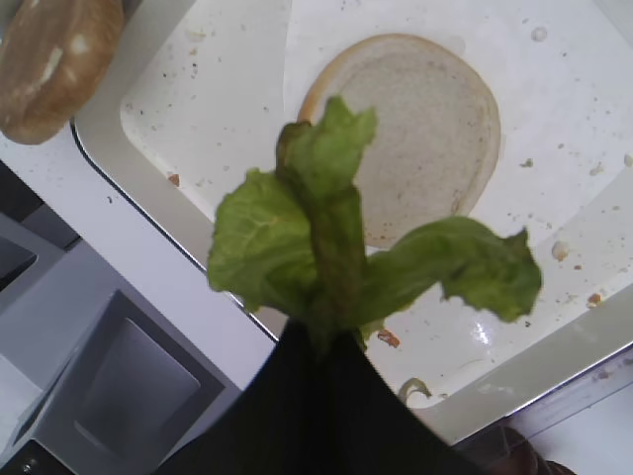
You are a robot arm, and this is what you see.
Ranking point x=612, y=402 and point x=492, y=51 by distance from the camera, which comes out farther? -> Point x=612, y=402
How much distance separates the camera from point x=188, y=197? Roughly is fine. Don't use digits. -> Twenty-six centimetres
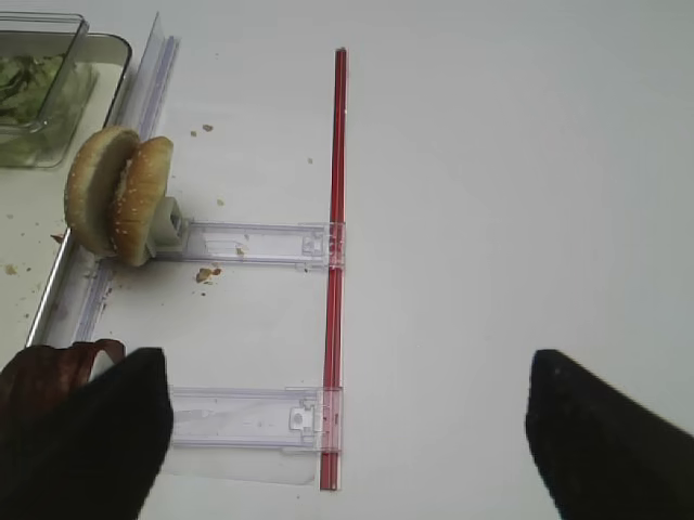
How much distance separates the camera from point x=254, y=437? Roughly is fine. Don't use digits. -> Thirty-two centimetres
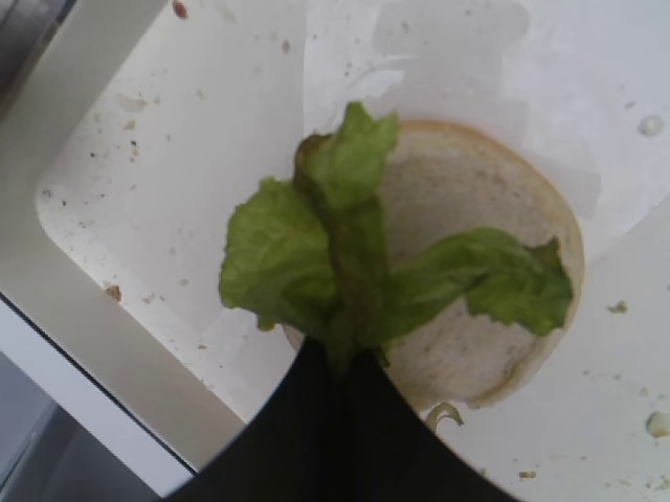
How much distance separates the camera from point x=503, y=392? Roughly is fine. Don't use digits. -> Sixteen centimetres
